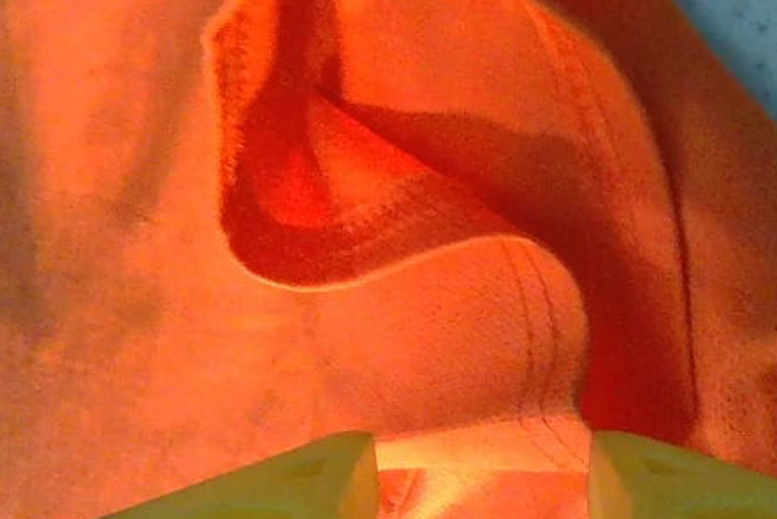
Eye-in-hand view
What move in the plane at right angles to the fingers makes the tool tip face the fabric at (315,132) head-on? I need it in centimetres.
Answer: 3.5 cm left / 2.2 cm up
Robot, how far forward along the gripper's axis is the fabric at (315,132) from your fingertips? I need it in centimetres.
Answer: 7.2 cm
